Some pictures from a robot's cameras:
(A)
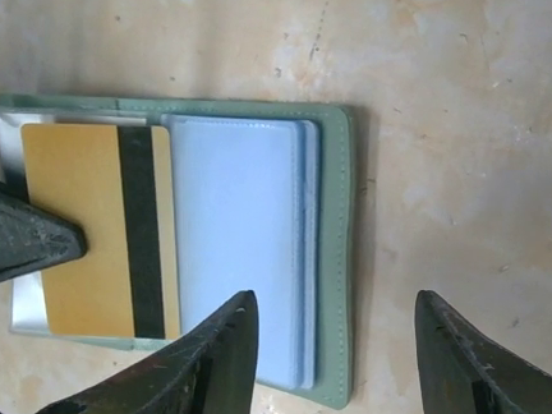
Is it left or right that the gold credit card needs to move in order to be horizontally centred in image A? right
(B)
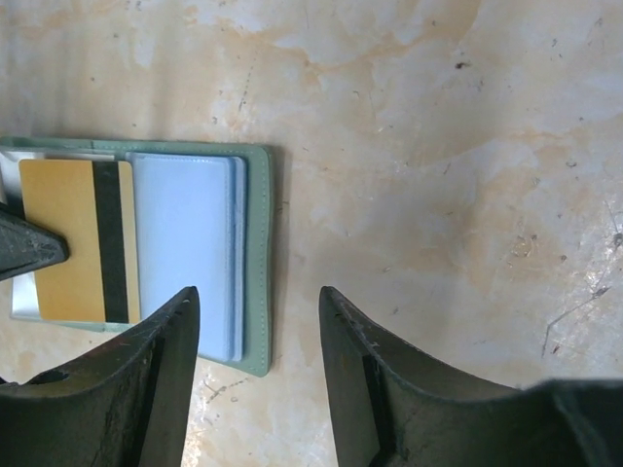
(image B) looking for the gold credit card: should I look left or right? left
